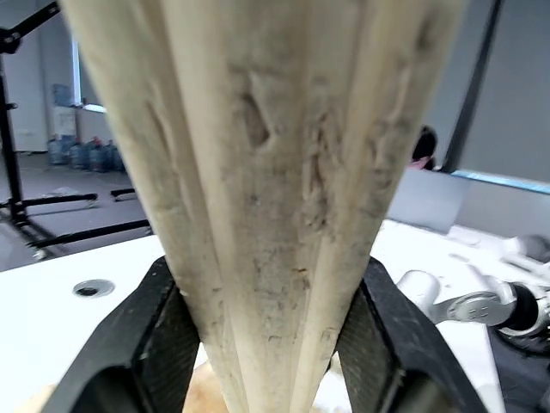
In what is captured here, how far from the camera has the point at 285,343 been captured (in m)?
0.07

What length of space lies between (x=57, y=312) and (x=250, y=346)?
418 millimetres

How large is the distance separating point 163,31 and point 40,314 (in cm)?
46.3

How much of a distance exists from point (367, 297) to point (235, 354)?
45mm

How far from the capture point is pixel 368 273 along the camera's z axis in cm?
7.0

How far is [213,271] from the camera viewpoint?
0.194 ft

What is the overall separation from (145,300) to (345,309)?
4.9 cm

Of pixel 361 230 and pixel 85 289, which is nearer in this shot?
pixel 361 230

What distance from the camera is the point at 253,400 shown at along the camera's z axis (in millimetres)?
98

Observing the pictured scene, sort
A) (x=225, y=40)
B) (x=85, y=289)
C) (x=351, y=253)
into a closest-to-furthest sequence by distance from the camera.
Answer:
(x=225, y=40) → (x=351, y=253) → (x=85, y=289)

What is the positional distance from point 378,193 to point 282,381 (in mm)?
72

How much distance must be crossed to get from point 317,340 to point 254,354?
0.02 m

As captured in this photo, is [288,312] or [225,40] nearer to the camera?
[225,40]

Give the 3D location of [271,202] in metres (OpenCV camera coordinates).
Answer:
(-0.001, -0.004, 0.047)

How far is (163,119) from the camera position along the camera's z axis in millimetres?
40

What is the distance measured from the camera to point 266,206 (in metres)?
0.05

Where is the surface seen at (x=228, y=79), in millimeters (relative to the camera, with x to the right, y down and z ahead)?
(-6, -20, 36)

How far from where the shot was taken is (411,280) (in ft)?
1.01

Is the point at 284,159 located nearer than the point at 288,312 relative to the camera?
Yes

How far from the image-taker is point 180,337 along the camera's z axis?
0.07 meters

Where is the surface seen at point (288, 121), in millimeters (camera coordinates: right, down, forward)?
(2, -15, 39)

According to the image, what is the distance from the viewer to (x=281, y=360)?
0.261 feet

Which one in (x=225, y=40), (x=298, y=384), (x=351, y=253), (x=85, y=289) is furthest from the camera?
(x=85, y=289)
